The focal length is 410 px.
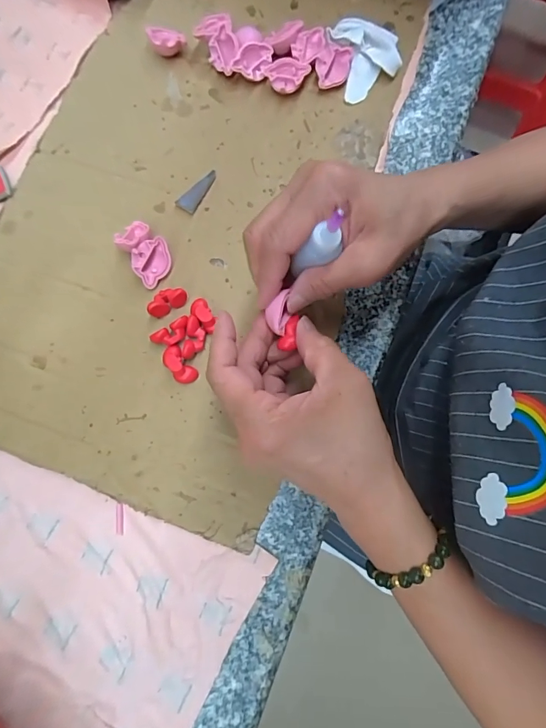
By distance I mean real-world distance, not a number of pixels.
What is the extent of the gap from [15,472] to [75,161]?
256 mm

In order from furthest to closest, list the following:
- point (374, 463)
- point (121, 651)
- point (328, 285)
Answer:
point (121, 651)
point (328, 285)
point (374, 463)

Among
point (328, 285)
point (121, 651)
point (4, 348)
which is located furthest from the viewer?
point (4, 348)

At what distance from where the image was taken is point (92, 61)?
37.0 centimetres

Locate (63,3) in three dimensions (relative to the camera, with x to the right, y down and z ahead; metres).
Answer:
(-0.197, -0.339, 0.384)

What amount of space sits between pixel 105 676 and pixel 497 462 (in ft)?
0.907

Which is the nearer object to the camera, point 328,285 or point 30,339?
point 328,285

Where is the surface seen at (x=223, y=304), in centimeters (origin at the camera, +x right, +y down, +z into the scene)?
(-3.9, -4.6, 31.8)

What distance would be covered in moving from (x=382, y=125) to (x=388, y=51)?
0.209ft

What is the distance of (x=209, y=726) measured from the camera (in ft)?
0.848

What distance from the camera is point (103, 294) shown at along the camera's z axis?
12.58 inches

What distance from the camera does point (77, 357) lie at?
30.8cm

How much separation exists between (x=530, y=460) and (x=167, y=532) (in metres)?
0.228

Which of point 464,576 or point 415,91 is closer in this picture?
point 464,576

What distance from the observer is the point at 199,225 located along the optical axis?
13.06 inches

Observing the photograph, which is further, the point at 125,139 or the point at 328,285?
the point at 125,139

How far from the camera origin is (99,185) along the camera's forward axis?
0.342m

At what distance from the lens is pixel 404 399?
0.348 metres

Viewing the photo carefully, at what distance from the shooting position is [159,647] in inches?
10.55

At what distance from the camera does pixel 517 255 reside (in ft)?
0.800

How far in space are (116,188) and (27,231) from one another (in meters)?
0.080

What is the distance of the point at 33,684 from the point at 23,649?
0.022 metres

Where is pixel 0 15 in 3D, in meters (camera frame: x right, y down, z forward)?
(-0.257, -0.330, 0.386)
